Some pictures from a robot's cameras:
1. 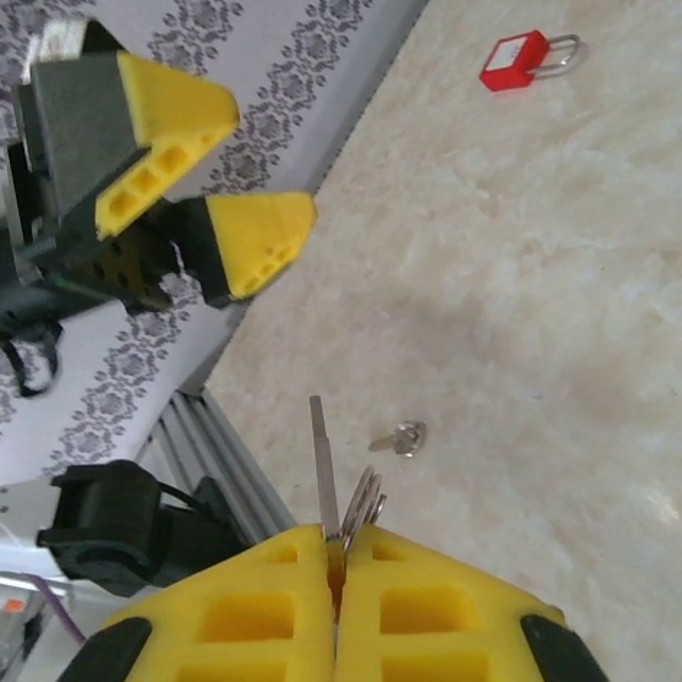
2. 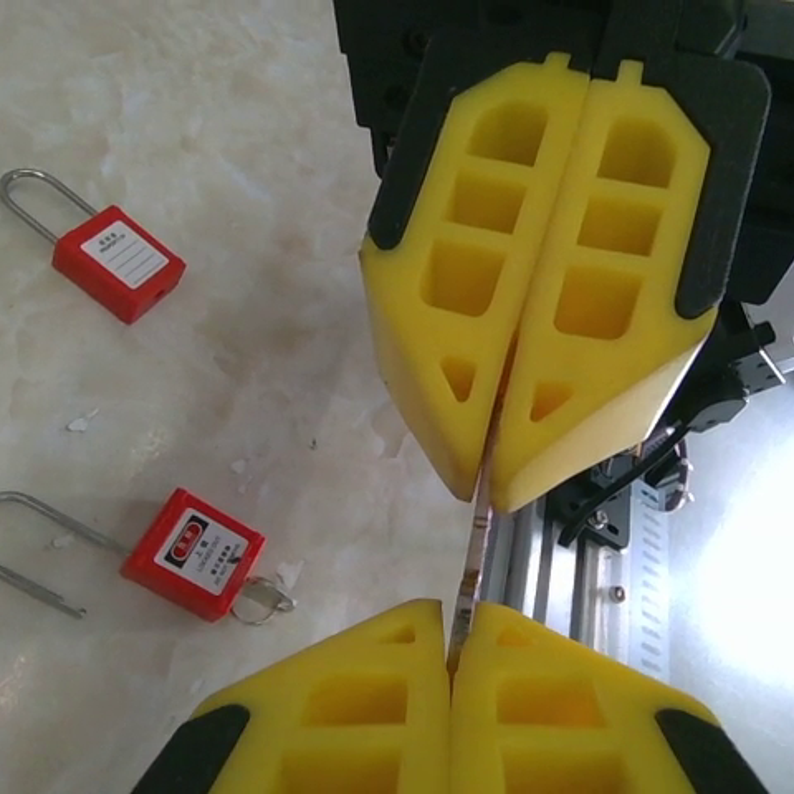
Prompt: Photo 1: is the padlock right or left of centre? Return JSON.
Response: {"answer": "right"}

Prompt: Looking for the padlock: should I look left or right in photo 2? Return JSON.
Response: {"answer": "left"}

